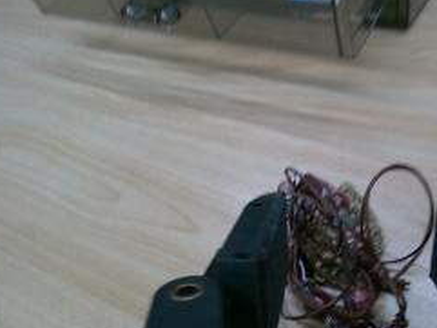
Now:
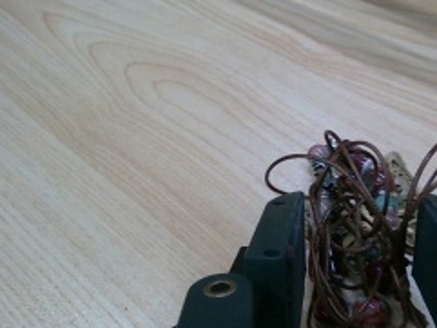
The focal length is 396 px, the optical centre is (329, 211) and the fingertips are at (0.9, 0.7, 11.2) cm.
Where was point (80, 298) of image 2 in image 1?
out of view
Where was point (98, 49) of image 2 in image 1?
out of view
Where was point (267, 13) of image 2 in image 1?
[87, 82]
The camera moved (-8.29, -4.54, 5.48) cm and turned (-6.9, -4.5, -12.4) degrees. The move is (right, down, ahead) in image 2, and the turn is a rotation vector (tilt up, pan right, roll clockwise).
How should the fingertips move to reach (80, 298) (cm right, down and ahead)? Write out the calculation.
In image 1: out of view, so can't triangulate
Depth ≈ 12.5 cm
Right of the camera = (x - centre x) * depth / focal length = (80 - 329) * 12.5 / 396 = -7.9 cm
Down from the camera = (y - centre y) * depth / focal length = (298 - 211) * 12.5 / 396 = 2.7 cm
Offset = (right, down, depth) - fingertips = (-7.9, 2.7, 12.5) - (0.9, 0.7, 11.2) = (-8.8, 2.0, 1.3) cm
If I closed now, would that point be between the fingertips? no
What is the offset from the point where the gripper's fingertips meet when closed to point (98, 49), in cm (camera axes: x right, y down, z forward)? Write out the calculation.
In image 1: out of view, so can't triangulate
Depth ≈ 19.3 cm
Right of the camera ≈ -11.4 cm
Down from the camera ≈ -8.0 cm
Offset = (right, down, depth) - fingertips = (-11.4, -8.0, 19.3) - (0.9, 0.7, 11.2) = (-12.3, -8.7, 8.1) cm
If I closed now, would that point be between the fingertips? no
